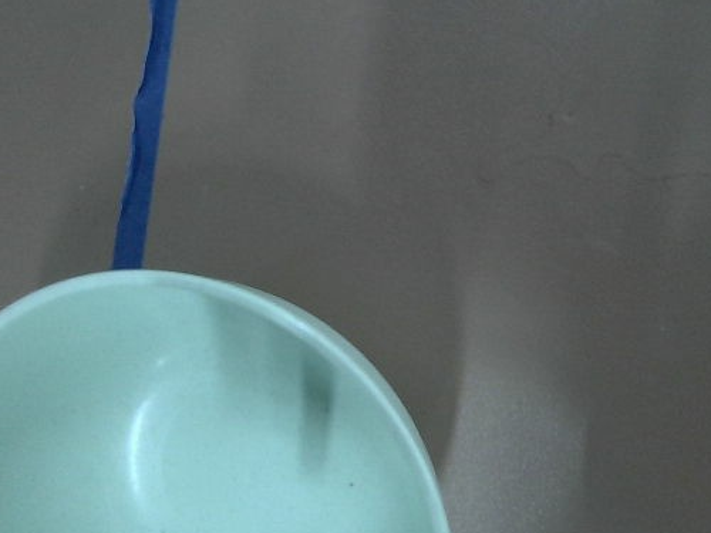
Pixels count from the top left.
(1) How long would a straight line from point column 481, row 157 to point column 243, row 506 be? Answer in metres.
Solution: 0.126 metres
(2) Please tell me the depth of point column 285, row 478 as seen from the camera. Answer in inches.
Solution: 7.8 inches
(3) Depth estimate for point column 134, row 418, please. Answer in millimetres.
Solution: 203 millimetres
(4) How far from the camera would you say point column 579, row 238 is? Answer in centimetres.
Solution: 17.9 centimetres
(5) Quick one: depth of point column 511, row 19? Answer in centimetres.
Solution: 17.7 centimetres
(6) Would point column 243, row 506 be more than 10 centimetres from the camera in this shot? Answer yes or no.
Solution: Yes
